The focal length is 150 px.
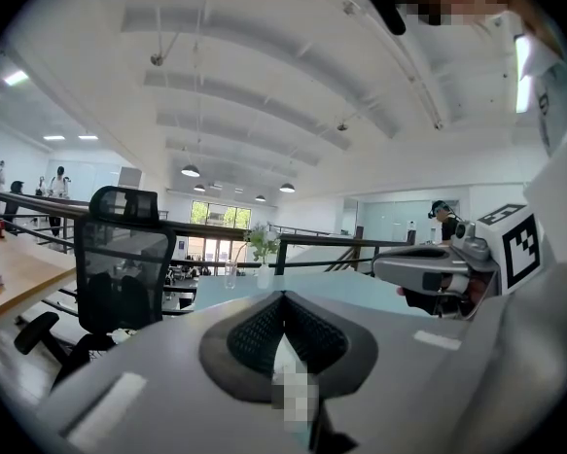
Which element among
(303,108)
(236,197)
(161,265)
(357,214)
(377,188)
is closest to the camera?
(161,265)

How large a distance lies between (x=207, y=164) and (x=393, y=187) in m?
6.325

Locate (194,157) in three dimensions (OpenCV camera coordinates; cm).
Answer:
(-351.2, -268.1, 486.6)

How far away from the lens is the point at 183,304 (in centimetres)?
320.7

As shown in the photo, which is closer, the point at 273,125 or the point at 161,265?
the point at 161,265

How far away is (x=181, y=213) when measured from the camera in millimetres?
5828

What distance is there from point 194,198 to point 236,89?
5089 mm

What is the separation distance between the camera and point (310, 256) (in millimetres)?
2814

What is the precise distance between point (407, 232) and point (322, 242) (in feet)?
8.566

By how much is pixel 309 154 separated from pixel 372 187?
8.305 feet

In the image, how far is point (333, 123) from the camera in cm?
309.6

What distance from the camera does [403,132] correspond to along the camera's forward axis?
2521 mm

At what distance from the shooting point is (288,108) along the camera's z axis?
2871 mm

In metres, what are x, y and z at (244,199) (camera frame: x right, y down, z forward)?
(-1.871, -1.304, 6.832)

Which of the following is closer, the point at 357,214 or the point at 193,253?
the point at 357,214

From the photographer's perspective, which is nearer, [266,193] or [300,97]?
[300,97]

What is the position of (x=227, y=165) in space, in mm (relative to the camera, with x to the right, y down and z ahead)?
(-2301, -2487, 5457)

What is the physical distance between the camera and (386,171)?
3.017 m

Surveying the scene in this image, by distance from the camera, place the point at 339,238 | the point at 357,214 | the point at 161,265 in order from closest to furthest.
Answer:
the point at 161,265
the point at 339,238
the point at 357,214

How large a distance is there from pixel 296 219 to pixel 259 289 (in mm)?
5386

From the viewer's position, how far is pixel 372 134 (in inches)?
118.09

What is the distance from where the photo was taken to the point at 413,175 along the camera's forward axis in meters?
2.460

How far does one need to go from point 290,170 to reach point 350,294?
18.764ft
